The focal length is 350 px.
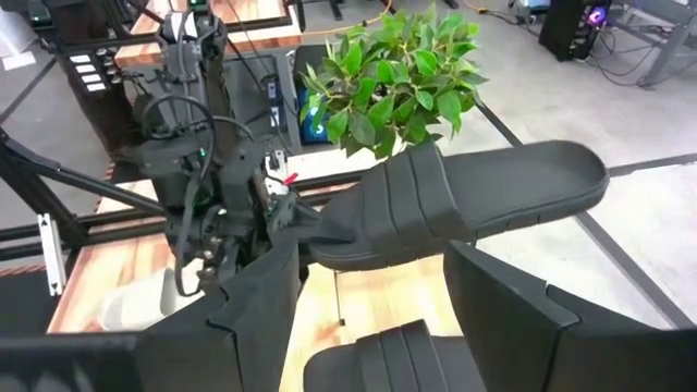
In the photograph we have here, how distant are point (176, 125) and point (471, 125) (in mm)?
2398

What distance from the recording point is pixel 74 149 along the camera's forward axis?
2.451 meters

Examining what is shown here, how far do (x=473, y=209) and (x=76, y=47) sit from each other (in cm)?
183.2

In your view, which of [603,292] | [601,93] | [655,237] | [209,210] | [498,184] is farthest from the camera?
[601,93]

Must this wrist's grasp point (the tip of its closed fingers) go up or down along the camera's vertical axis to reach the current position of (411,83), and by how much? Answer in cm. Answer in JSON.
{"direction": "up", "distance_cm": 14.2}

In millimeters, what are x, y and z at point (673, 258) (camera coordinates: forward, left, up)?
(1633, -1524, -299)

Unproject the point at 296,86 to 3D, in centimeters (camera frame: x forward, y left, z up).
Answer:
(199.0, 28.2, 60.8)

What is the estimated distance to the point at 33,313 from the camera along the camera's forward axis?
0.635 meters

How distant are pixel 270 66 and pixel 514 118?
1.720 metres

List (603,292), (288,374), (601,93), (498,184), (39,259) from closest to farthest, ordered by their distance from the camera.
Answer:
1. (498,184)
2. (288,374)
3. (39,259)
4. (603,292)
5. (601,93)

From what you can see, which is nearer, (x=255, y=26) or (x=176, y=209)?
(x=176, y=209)

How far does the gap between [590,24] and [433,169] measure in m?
3.590

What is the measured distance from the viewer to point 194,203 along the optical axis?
0.351 m

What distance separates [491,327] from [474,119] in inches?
104.71

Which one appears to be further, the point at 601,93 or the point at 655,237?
the point at 601,93

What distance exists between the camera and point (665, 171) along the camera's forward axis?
2.051 meters

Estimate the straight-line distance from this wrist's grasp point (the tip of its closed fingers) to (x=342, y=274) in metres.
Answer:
0.399

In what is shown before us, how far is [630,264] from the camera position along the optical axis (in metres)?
1.624

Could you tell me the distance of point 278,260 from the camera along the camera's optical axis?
0.089 m

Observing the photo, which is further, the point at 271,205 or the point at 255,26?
the point at 255,26

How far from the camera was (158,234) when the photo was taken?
758 millimetres

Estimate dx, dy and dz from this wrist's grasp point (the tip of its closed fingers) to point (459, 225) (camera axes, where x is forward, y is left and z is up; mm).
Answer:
(183, -82, -7)

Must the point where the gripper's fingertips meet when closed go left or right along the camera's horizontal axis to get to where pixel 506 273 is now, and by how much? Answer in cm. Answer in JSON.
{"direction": "right", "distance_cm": 2.6}

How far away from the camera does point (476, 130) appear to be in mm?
2435

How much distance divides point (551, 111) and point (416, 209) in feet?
9.005

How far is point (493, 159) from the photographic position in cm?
33.6

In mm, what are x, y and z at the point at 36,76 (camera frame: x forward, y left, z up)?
(3290, 2917, 1107)
